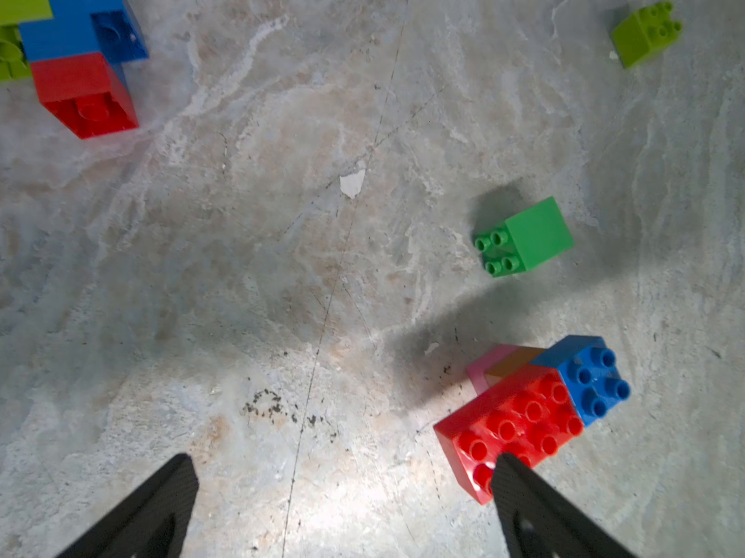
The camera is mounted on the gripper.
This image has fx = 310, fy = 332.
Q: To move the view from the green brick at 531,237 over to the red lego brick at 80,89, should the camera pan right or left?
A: left
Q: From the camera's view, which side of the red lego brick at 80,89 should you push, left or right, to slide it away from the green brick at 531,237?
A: right
